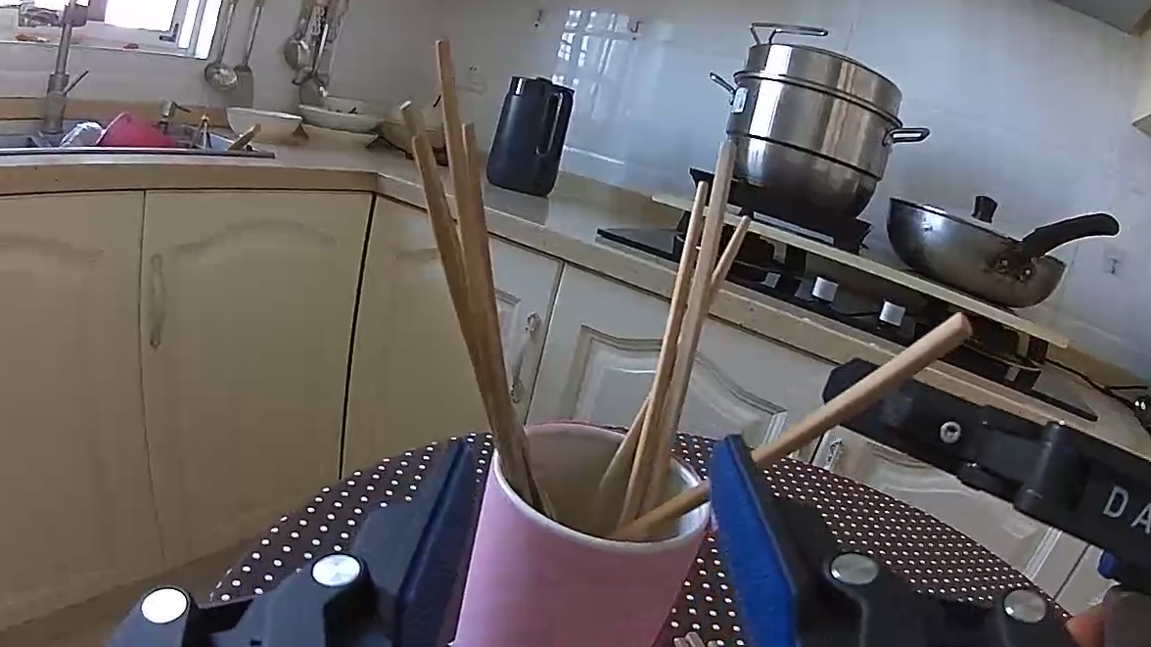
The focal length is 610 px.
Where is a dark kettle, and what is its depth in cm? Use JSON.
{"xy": [533, 121], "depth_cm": 110.9}
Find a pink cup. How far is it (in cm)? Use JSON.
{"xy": [566, 612], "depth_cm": 17.9}
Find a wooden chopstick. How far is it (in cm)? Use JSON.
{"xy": [859, 399], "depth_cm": 12.4}
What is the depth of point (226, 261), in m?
0.76
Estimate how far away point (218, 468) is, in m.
0.84
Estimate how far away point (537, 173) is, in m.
1.14
